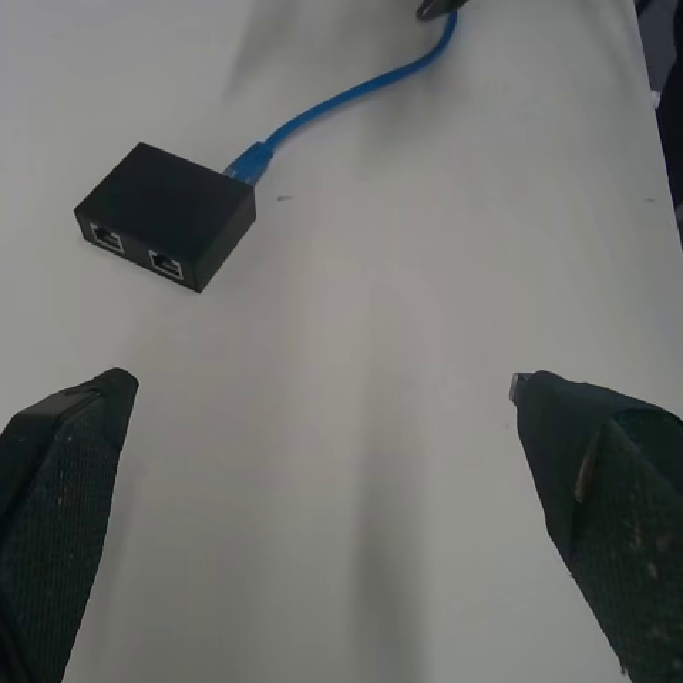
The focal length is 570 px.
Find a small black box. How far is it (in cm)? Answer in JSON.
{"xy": [162, 212], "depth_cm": 21.0}
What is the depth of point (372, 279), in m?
0.215
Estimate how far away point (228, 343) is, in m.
0.201
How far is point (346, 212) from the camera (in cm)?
23.0
